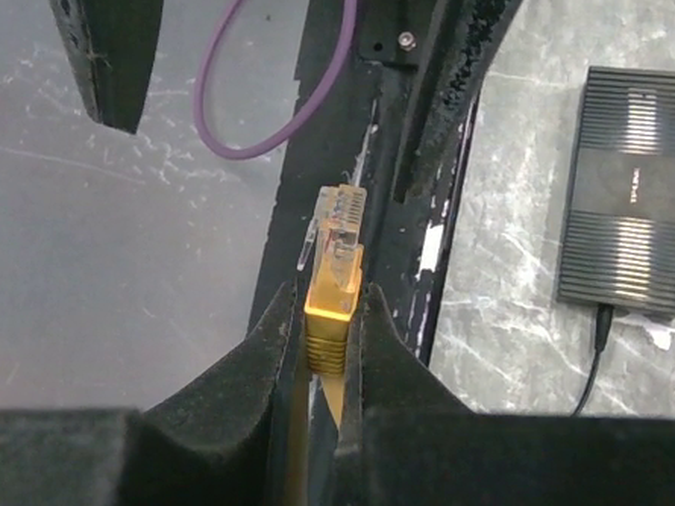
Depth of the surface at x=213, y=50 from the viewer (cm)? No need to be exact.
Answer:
49 centimeters
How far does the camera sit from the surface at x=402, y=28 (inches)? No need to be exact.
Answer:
17 inches
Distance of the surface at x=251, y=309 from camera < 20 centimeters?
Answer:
no
